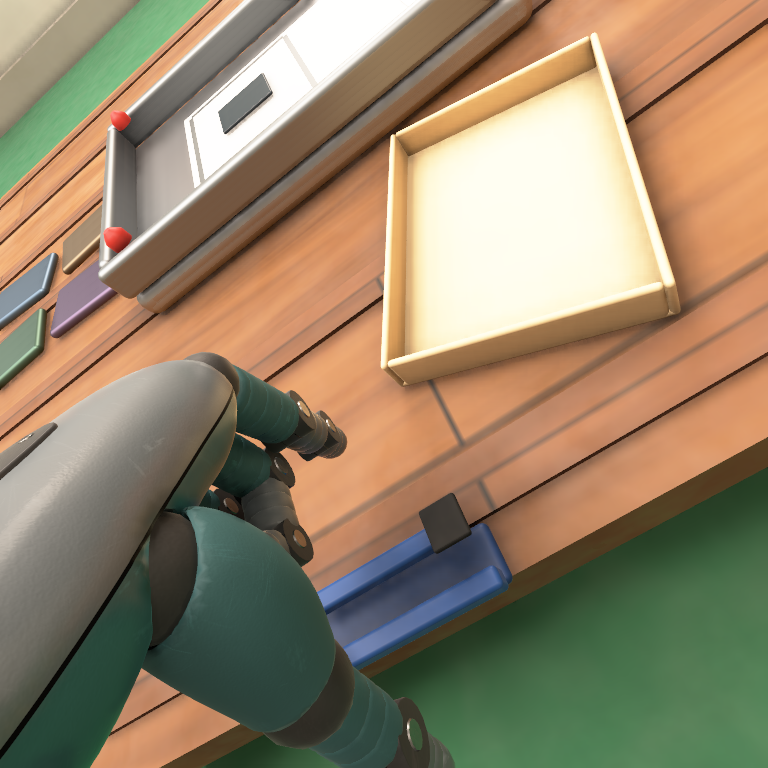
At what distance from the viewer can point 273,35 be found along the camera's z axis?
1.775 feet

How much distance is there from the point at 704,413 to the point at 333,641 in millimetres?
160

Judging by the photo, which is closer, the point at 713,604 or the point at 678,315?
the point at 678,315

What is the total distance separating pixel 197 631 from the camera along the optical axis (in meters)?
0.089

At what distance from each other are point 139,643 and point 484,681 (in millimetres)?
321

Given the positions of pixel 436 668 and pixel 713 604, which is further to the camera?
pixel 436 668

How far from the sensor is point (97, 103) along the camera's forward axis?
157.8 cm

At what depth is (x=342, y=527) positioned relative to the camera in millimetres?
255

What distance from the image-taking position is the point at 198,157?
484 millimetres

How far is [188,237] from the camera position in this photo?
1.319ft

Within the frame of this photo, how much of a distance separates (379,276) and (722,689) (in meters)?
0.289

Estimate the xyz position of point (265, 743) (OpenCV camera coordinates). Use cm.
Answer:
(-8.7, 26.5, 40.2)

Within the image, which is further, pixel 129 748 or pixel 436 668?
pixel 436 668

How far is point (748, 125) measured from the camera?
24.6 cm

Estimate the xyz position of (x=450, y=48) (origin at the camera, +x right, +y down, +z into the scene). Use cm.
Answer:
(4.5, -22.5, 36.6)

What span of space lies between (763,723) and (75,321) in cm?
58.8

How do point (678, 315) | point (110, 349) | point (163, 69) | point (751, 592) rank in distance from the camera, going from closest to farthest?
point (678, 315) → point (751, 592) → point (110, 349) → point (163, 69)

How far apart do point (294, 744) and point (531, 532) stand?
12.8cm

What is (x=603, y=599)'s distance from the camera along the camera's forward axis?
33.2 centimetres

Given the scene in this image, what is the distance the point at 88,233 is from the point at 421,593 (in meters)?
0.569

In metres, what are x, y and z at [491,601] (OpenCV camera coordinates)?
(0.044, 0.089, 0.223)

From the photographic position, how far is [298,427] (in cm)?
17.8

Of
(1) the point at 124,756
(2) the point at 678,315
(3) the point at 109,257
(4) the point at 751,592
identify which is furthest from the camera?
(3) the point at 109,257
